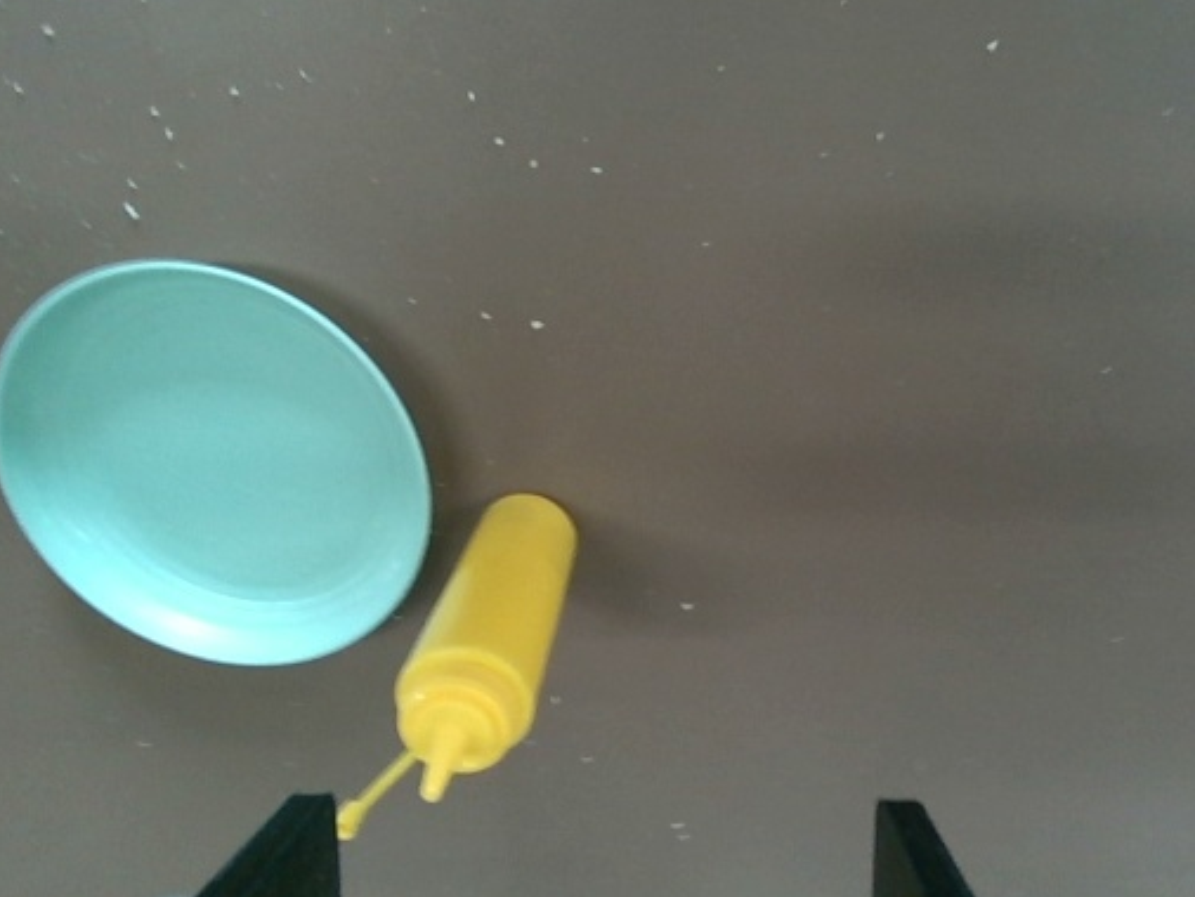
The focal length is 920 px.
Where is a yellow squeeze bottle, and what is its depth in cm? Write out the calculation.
Pixel: (473, 671)
Edge pixels: (410, 654), (534, 706)
Size in pixels = √((534 - 410)² + (706 - 654)²) = 134 px
Actual size ≈ 4.8 cm
Depth = focal length × actual size / size in pixels = 920 × 4.8 / 134 = 33.0 cm
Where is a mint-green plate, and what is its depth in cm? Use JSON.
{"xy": [211, 461], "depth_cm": 43.2}
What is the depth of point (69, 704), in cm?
50.1
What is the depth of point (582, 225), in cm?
38.7
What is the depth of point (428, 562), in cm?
45.6
